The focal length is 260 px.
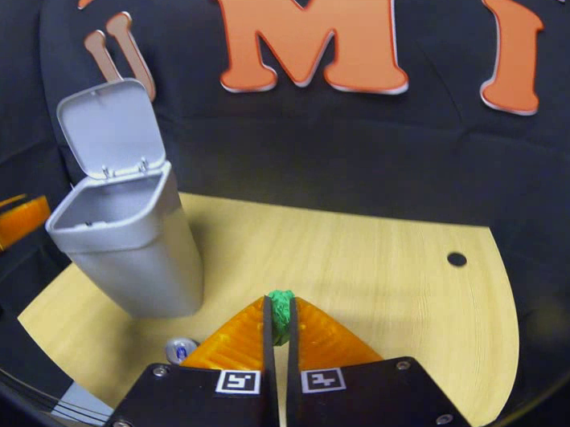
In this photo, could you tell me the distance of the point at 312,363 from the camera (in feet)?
0.26

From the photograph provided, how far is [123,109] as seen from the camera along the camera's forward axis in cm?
33.4

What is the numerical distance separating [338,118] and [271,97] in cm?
14.4

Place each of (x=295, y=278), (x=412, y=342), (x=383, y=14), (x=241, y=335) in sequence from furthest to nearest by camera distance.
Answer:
(x=295, y=278), (x=412, y=342), (x=383, y=14), (x=241, y=335)

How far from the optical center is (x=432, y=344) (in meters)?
0.38

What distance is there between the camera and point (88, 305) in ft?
1.57

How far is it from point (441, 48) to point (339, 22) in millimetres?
188

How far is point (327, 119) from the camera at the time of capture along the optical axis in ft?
1.57

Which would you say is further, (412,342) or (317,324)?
(412,342)

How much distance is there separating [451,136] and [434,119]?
0.185 ft

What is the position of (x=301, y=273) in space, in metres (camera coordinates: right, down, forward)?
(0.038, 0.150, 0.557)

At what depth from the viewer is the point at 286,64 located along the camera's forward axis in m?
0.40

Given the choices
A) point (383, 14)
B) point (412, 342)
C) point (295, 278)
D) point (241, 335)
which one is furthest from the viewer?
point (295, 278)

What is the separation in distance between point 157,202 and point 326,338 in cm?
30.5

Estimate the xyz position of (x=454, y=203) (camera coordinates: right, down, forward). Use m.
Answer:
(0.417, -0.019, 0.539)

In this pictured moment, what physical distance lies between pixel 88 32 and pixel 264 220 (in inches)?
33.03

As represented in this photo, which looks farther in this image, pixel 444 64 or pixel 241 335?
pixel 444 64

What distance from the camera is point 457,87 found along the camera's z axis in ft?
1.12

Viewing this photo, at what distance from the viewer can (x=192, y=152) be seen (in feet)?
2.12

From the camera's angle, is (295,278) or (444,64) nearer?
(444,64)

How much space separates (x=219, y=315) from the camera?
18.87 inches

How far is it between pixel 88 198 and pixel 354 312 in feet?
1.91

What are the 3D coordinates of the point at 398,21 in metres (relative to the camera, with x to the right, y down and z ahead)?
(0.198, -0.355, 0.284)
